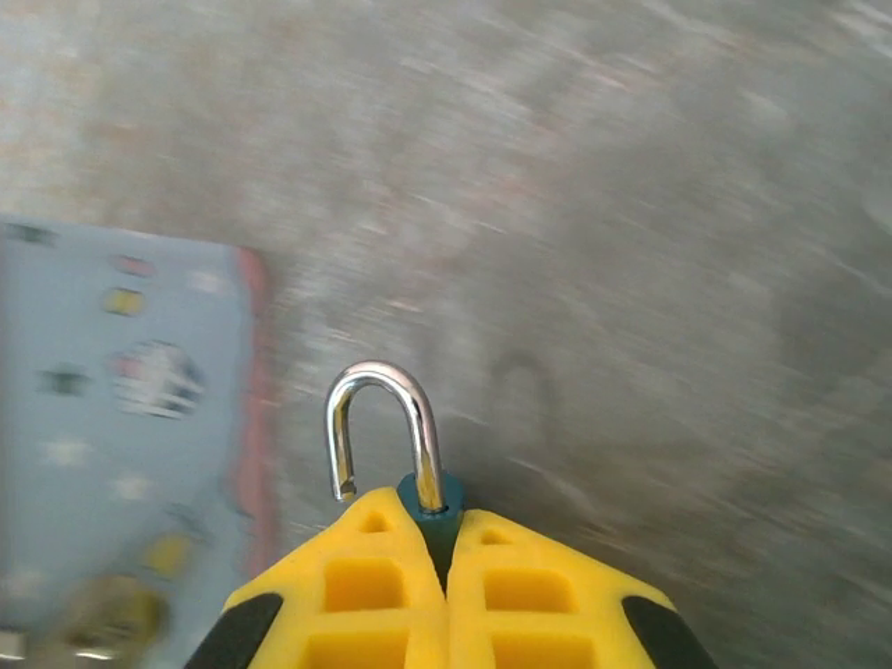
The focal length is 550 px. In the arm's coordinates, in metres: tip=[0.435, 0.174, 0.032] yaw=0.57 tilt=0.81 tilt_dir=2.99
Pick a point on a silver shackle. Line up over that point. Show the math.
Silver shackle: pixel (372, 372)
Spot straight below the gripper: (495, 517)
Gap right in the picture ≈ -0.010 m
Gap up in the picture ≈ 0.028 m
Picture right, in the arm's axes = (cos(yaw), sin(yaw)) = (cos(0.57), sin(0.57)) = (0.842, 0.540)
Picture up, in the arm's axes = (-sin(yaw), cos(yaw)) = (-0.540, 0.842)
Move = gap right · picture right + gap up · picture up = -0.010 · (0.842, 0.540) + 0.028 · (-0.540, 0.842) = (-0.024, 0.018) m
Goal = tip + move = (0.435, 0.174) + (-0.024, 0.018) = (0.411, 0.192) m
Distance to move = √((-0.024)² + 0.018²) = 0.030 m
Lined up before moving (within 0.02 m)? 0.030 ≥ 0.02, so no
